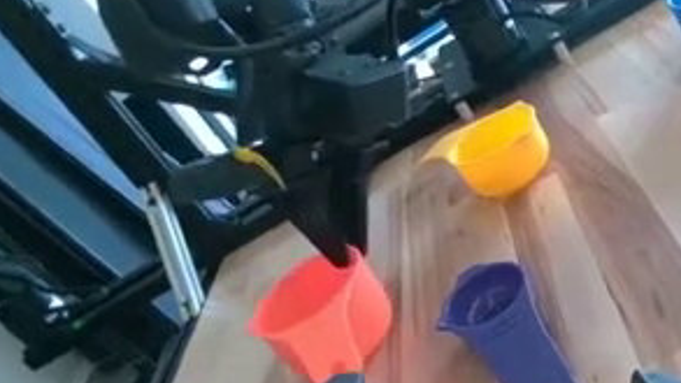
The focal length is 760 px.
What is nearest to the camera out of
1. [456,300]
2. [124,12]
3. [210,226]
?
[124,12]

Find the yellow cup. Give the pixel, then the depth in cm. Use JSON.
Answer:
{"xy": [498, 149], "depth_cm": 57.6}

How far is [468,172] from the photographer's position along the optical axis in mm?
547

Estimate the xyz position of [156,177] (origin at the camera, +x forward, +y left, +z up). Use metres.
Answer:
(0.813, 0.186, 0.012)

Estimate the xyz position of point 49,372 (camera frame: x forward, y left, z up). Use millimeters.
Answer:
(3352, 1242, -790)

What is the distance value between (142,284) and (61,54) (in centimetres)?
27.1

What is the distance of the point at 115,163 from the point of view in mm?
802

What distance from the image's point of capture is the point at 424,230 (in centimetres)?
58.9

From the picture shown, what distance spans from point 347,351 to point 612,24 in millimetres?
441

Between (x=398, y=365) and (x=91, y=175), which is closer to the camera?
(x=398, y=365)

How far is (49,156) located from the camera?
10.006ft

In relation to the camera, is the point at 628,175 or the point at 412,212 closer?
the point at 628,175

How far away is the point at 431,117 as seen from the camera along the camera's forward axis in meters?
0.763

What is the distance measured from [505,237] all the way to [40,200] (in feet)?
8.897

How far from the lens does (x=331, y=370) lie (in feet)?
1.513

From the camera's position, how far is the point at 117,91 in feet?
2.553

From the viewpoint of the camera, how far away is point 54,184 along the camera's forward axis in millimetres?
3032

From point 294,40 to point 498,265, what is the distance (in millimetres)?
176
